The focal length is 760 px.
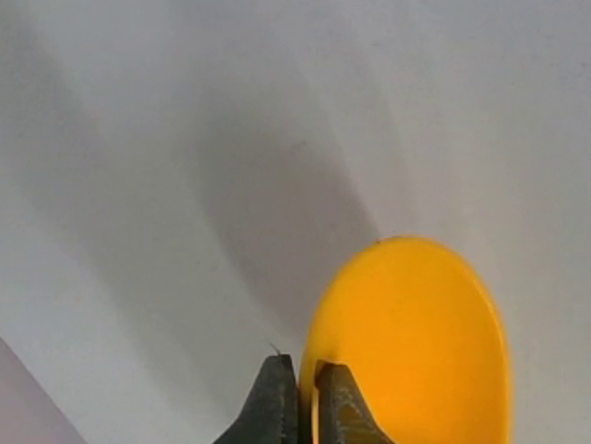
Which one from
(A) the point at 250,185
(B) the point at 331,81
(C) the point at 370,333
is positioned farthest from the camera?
(A) the point at 250,185

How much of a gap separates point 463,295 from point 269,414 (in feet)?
0.265

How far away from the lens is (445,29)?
15.7 centimetres

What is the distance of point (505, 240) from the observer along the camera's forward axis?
18.0 cm

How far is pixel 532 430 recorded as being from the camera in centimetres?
21.2

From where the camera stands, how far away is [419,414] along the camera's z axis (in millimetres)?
158

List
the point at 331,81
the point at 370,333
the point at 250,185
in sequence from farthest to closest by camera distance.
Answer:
1. the point at 250,185
2. the point at 331,81
3. the point at 370,333

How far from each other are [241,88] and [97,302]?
92 mm

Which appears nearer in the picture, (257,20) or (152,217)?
(257,20)

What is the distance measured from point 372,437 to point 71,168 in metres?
0.136

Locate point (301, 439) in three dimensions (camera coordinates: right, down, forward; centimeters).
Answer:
(0.1, 3.0, 10.4)

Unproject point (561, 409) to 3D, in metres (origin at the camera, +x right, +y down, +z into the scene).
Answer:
(0.074, 0.052, 0.204)

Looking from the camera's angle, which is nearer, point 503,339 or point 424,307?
point 424,307

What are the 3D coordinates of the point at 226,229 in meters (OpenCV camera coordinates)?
(-0.018, 0.002, 0.203)

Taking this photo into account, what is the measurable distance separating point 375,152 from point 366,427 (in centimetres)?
8.7

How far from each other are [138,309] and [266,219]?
0.195ft

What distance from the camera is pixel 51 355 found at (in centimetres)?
25.6

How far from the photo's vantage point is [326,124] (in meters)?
0.177

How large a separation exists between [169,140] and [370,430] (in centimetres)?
11.1

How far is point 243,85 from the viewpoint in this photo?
0.584 ft

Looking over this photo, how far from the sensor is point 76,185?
210 mm

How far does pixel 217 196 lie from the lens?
198 mm

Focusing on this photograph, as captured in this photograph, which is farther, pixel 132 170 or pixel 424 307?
pixel 132 170
